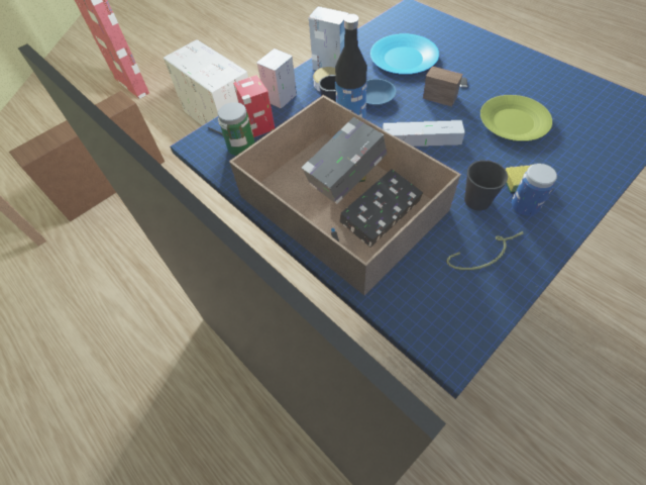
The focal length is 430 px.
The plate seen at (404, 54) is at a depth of 1344 millimetres.
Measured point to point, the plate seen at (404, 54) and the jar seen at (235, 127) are 629 millimetres apart.
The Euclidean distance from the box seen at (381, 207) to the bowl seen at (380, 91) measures 462 millimetres.
